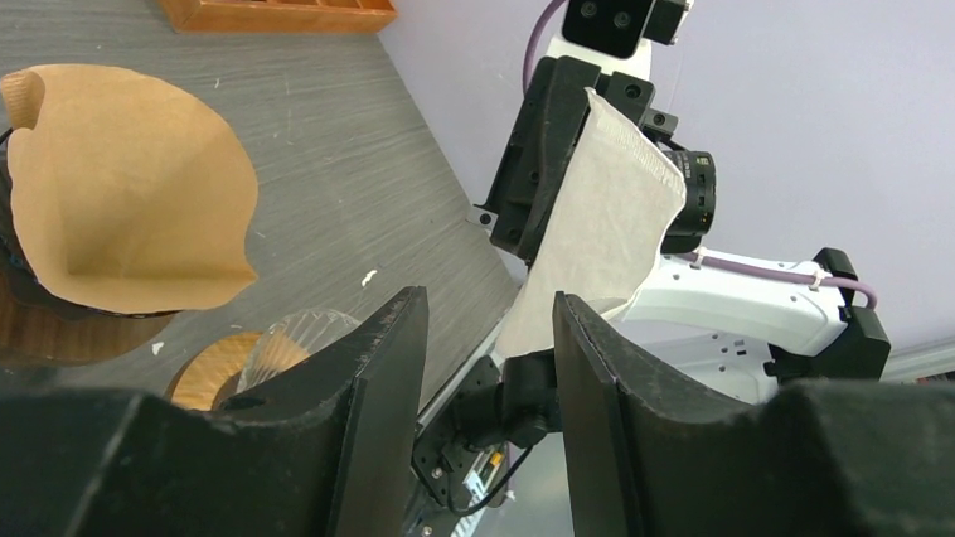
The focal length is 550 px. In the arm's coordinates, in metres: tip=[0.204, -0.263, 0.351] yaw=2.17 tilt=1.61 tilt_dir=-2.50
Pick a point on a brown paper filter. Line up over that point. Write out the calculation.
Brown paper filter: pixel (129, 164)
Where the gripper would land: (27, 530)
Gap right in the image ~ -0.077 m, ignoring height (the point only appears right of the landing spot because of the viewpoint)
Gap up in the image ~ 0.103 m
Image right, in the arm's axes = (cos(yaw), sin(yaw)) = (cos(2.17), sin(2.17)) = (-0.564, 0.826)
Image up, in the arm's axes = (-sin(yaw), cos(yaw)) = (-0.826, -0.564)
Move = gap right * image right + gap up * image up = -0.077 * (-0.564, 0.826) + 0.103 * (-0.826, -0.564) = (-0.042, -0.122) m
Target = tip + move = (0.204, -0.263) + (-0.042, -0.122) = (0.162, -0.385) m
Length of the move = sqrt((-0.042)**2 + (-0.122)**2) = 0.129 m
Lined up to begin with (within 0.02 m)? 0.129 >= 0.02, so no
